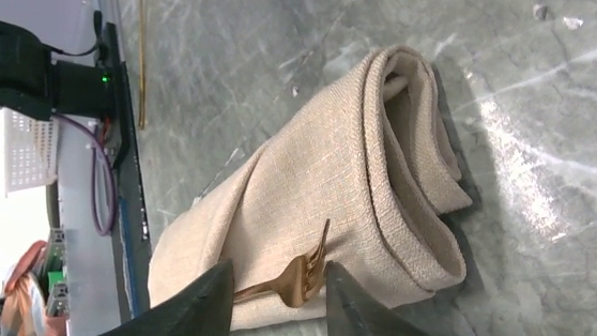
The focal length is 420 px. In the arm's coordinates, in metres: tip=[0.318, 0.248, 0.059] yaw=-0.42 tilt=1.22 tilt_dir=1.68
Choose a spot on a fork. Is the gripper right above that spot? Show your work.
Fork: pixel (297, 285)
Spot straight below the gripper: (369, 268)
Error right in the image ≈ -0.019 m
Error up in the image ≈ -0.007 m
Image right, in the arm's axes = (cos(yaw), sin(yaw)) = (cos(-0.42), sin(-0.42)) = (0.913, -0.408)
Image up, in the arm's axes = (-sin(yaw), cos(yaw)) = (0.408, 0.913)
Move = error right × image right + error up × image up = -0.019 × (0.913, -0.408) + (-0.007) × (0.408, 0.913) = (-0.020, 0.001) m
Goal = tip + move = (0.318, 0.248) + (-0.020, 0.001) = (0.298, 0.249) m
Length of the move = √((-0.020)² + 0.001²) = 0.02002 m
Lined up (within 0.02 m)? 0.02002 ≥ 0.02, so no
